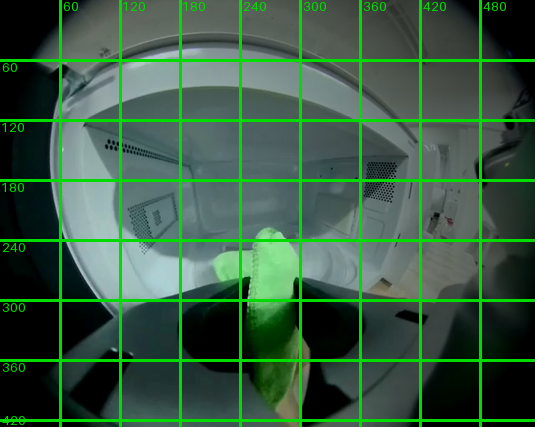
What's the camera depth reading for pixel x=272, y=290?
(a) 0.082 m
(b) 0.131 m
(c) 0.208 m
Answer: (a) 0.082 m
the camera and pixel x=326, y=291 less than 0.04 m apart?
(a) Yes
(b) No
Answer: (b) No
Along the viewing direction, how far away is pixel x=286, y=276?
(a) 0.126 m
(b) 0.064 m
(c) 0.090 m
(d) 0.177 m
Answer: (c) 0.090 m
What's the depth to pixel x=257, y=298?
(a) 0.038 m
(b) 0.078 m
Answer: (b) 0.078 m
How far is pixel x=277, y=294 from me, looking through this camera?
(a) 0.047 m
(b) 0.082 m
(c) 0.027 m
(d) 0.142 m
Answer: (b) 0.082 m
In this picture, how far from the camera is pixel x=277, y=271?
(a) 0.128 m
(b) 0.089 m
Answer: (b) 0.089 m
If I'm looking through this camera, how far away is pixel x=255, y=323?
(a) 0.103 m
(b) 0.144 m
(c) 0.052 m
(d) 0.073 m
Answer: (d) 0.073 m
